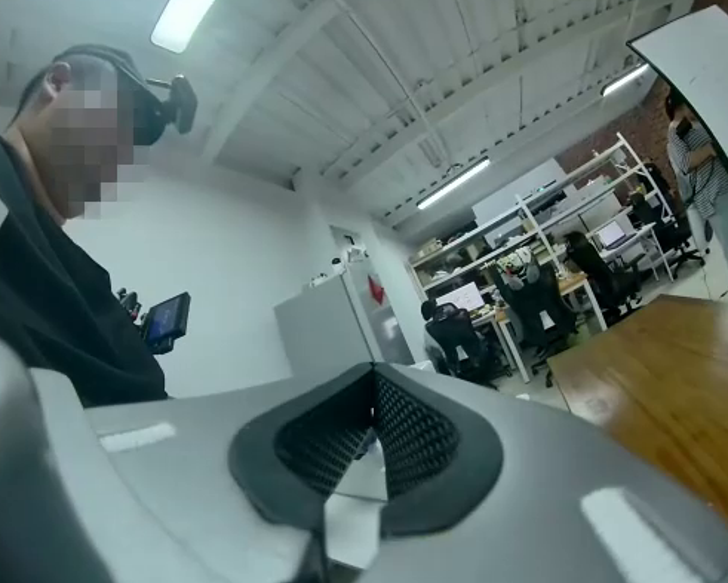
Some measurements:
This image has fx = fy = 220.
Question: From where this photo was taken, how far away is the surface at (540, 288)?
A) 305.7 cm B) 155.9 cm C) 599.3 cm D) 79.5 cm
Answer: B

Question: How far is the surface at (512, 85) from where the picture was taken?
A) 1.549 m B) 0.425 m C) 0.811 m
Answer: A

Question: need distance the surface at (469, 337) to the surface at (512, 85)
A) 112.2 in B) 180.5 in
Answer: A

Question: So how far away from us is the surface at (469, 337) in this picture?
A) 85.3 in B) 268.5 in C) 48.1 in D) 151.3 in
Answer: A

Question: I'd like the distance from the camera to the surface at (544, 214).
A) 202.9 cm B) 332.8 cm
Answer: B

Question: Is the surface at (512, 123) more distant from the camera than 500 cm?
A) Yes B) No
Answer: B

